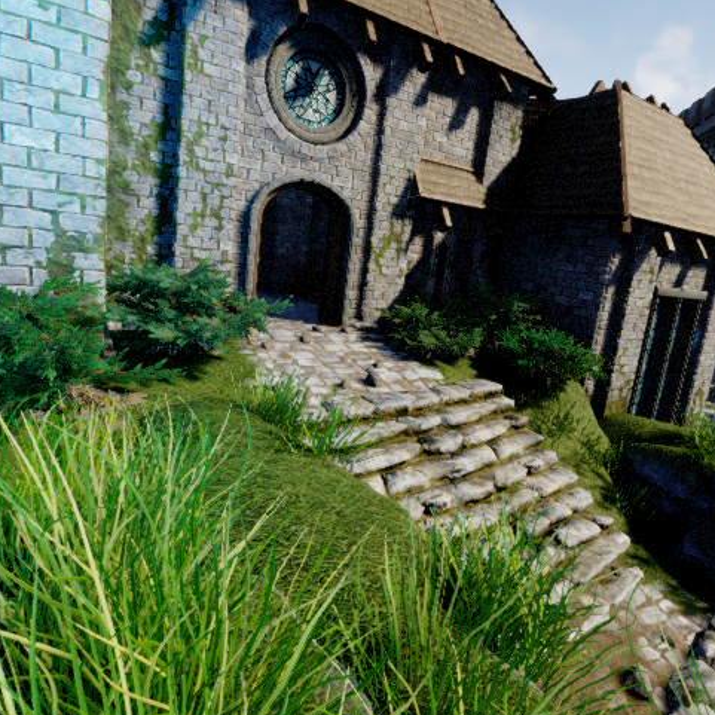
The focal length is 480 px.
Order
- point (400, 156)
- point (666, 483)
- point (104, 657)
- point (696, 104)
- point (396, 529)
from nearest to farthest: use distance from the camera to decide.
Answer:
point (104, 657) < point (396, 529) < point (666, 483) < point (400, 156) < point (696, 104)

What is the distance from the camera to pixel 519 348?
29.7 ft

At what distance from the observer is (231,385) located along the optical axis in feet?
21.2

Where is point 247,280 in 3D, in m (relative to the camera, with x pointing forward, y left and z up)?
(8.75, 2.01, 1.44)

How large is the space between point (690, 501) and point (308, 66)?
9869mm

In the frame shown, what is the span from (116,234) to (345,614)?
7.32m

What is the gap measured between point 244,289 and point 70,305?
4.43 metres

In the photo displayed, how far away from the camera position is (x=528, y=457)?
7502 mm

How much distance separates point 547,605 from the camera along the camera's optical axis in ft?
8.88

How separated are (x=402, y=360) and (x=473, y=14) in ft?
26.2

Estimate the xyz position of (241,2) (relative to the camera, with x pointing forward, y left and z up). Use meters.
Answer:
(7.50, 1.89, 5.81)

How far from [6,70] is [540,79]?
10.5 meters

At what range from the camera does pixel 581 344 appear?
952 centimetres

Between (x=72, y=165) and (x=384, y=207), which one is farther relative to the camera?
(x=384, y=207)

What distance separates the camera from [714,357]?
1246cm

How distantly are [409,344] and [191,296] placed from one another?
15.4ft

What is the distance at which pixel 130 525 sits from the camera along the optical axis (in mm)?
1818

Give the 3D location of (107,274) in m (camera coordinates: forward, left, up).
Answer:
(7.84, 4.07, 1.38)

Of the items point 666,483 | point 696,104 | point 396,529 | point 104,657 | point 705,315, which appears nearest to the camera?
point 104,657

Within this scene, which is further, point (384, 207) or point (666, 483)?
point (384, 207)

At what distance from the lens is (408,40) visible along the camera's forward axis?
907cm

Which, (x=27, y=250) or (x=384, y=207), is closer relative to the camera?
(x=27, y=250)

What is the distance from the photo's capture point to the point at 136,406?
5162 mm
